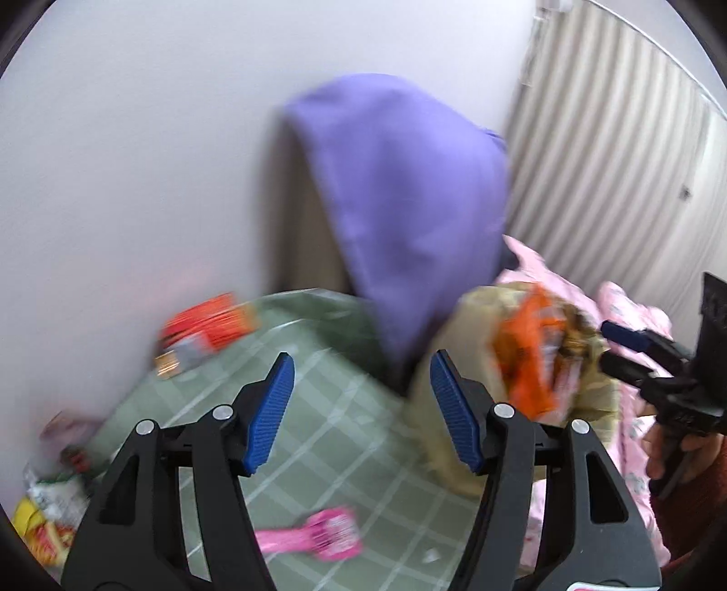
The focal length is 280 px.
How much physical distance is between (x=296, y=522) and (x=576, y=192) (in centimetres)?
210.1

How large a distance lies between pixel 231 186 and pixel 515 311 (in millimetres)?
285

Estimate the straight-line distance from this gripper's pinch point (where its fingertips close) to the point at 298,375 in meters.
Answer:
0.141

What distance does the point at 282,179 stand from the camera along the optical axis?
244 mm

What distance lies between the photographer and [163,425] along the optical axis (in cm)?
17.0

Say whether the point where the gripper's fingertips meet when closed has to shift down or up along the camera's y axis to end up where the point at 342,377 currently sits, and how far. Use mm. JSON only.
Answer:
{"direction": "down", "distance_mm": 56}

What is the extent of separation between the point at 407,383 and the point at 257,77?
37.1cm

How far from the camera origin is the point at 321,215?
255 millimetres

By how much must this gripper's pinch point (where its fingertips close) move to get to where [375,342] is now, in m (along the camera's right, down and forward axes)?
(0.020, 0.027, 0.203)

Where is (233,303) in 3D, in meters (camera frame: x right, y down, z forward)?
(-0.112, 0.011, 0.229)

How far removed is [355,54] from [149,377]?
1.189 ft

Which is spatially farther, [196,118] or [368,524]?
[368,524]

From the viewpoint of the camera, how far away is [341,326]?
0.320 meters

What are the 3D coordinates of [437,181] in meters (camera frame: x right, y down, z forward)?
(0.085, -0.119, 0.278)

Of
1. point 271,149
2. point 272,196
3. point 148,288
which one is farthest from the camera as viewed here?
point 272,196

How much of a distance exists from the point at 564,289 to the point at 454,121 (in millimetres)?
1350

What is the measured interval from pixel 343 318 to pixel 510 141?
6.174ft

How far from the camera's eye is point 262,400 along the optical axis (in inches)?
3.29

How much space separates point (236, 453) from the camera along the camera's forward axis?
6.1 centimetres

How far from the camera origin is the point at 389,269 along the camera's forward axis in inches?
11.56

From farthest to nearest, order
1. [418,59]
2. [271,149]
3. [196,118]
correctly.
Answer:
[418,59] → [271,149] → [196,118]

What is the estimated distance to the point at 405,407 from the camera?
0.291 meters

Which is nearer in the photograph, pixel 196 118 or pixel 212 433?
pixel 212 433

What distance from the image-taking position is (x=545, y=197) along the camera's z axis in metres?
1.514

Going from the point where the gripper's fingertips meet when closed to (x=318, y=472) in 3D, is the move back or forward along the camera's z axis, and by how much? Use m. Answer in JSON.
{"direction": "forward", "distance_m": 0.084}

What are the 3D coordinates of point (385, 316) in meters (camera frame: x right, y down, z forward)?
(0.028, 0.028, 0.303)

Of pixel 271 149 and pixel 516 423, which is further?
pixel 271 149
